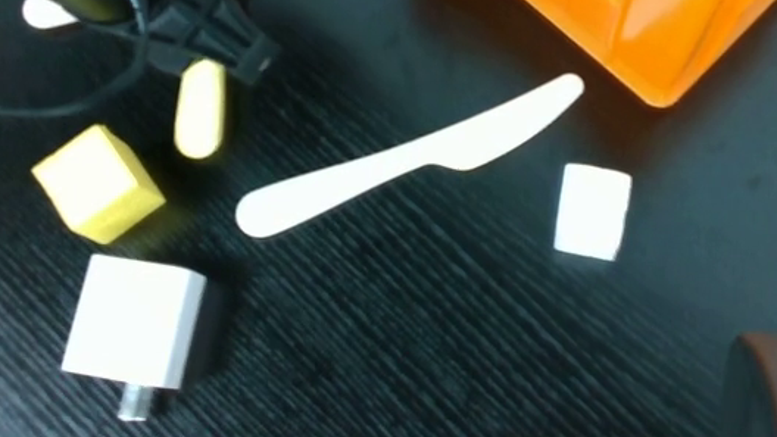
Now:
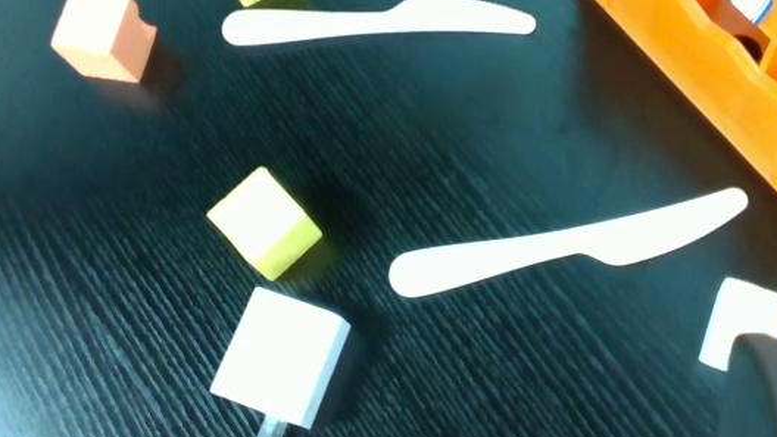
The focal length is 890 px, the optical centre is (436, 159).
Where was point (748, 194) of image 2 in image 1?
[583, 79]
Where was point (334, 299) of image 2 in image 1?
[184, 253]
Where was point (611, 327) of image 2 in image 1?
[467, 231]
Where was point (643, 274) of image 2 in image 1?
[492, 174]
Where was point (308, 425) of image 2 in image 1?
[175, 386]
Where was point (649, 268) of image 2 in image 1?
[497, 167]
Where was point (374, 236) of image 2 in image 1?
[215, 180]
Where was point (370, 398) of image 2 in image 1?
[237, 346]
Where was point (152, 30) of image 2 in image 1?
out of view
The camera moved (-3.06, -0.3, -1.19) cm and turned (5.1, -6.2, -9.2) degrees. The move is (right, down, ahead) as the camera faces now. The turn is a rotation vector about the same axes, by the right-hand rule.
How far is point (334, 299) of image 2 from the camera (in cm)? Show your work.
Same point in image 1: (184, 253)
Lens distortion: small
Without the rotation = (184, 253) rotated by (-5.1, 6.2, 9.2) degrees = (265, 297)
Disparity in x = 265 - 334 = -69 px
Pixels from centre = 265 - 436 = -171 px
Depth = (focal length · move right - pixels from centre · move ahead) / disparity = (890 · (-3.06) - (-171) · (-1.19)) / (-69) = (-2723.4 - 203.49) / (-69) = -2926.89 / (-69) = 42.4 cm
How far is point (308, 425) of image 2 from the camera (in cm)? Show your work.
Same point in image 1: (175, 386)
Lens distortion: small
Without the rotation = (175, 386) rotated by (-5.1, 6.2, 9.2) degrees = (233, 427)
Disparity in x = 233 - 308 = -75 px
Pixels from centre = 233 - 436 = -203 px
Depth = (focal length · move right - pixels from centre · move ahead) / disparity = (890 · (-3.06) - (-203) · (-1.19)) / (-75) = (-2723.4 - 241.57) / (-75) = -2964.97 / (-75) = 39.5 cm
